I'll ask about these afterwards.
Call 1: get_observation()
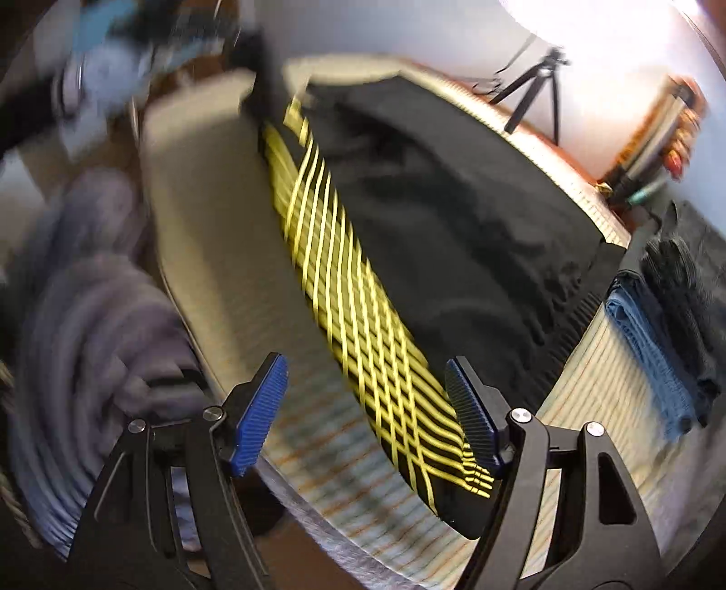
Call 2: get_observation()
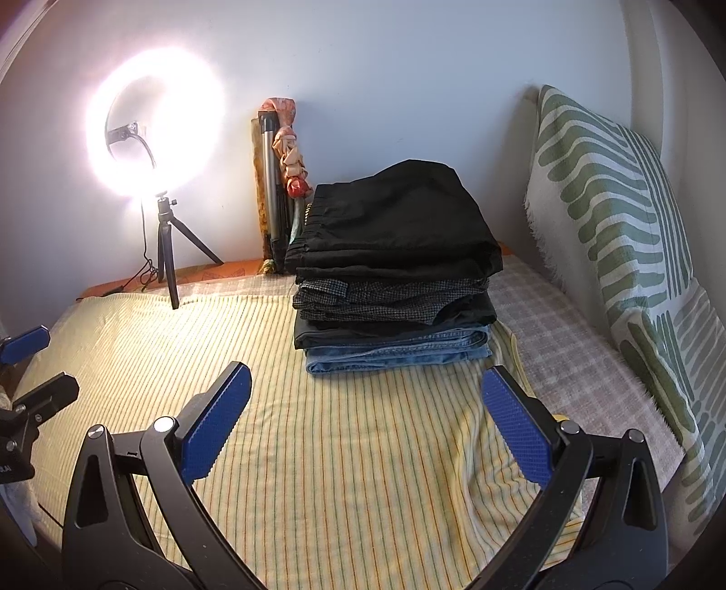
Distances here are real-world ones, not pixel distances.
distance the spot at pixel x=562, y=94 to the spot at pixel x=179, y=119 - 30.2in
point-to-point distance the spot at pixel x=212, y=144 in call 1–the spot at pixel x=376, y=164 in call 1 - 7.9in
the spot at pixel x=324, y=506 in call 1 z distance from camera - 4.8in
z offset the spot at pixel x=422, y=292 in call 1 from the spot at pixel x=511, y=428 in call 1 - 4.9in
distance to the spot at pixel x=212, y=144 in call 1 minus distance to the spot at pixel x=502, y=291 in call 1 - 2.9in
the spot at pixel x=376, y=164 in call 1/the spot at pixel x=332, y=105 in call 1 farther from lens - the spot at pixel x=332, y=105 in call 1
